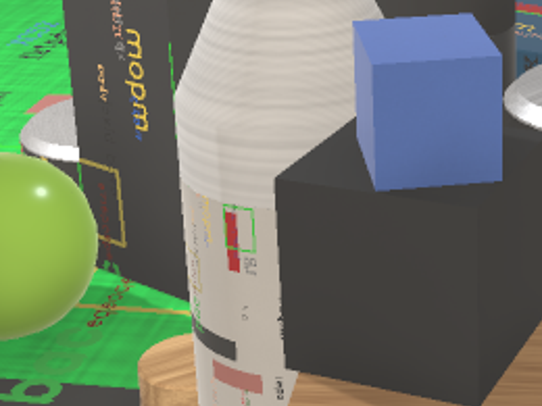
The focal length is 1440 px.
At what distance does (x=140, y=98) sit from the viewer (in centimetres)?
54.1

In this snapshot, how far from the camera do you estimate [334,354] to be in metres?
0.294

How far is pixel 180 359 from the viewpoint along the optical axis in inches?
18.81

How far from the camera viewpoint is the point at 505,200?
280mm

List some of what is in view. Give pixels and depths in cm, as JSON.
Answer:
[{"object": "block", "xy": [411, 271], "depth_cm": 27.8}]
